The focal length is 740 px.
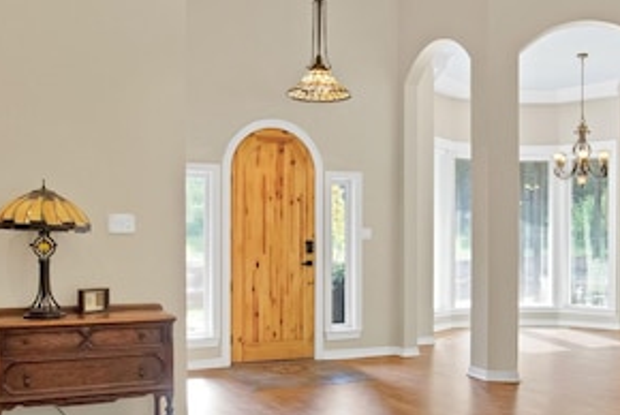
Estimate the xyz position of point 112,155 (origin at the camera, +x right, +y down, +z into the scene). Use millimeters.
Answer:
(-1165, -299, 4519)

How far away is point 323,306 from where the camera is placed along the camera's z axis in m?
7.60

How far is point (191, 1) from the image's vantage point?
7259 mm

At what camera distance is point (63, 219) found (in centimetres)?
396

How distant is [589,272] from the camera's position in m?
10.5

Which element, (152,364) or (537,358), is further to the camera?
(537,358)

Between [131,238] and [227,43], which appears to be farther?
[227,43]

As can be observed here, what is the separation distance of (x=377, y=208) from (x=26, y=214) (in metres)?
4.46

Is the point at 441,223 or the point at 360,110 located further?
the point at 441,223

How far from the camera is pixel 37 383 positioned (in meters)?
3.83

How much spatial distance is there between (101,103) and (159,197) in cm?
64

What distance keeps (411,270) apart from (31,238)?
14.6 feet

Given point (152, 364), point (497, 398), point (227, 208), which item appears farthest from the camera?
point (227, 208)

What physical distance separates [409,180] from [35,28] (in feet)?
14.2

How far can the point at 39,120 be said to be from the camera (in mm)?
4394

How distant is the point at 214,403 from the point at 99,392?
5.80 feet

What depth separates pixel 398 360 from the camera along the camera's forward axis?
747cm

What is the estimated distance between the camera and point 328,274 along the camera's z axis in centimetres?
764

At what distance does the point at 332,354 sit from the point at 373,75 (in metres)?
2.94

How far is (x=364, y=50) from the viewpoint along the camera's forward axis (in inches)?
307

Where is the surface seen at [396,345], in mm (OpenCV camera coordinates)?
(945, 1500, 7817)

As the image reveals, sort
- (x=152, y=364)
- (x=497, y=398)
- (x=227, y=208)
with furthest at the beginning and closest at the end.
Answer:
(x=227, y=208) → (x=497, y=398) → (x=152, y=364)

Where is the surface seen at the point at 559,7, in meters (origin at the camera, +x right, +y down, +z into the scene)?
(2.14, -1.70, 6.31)
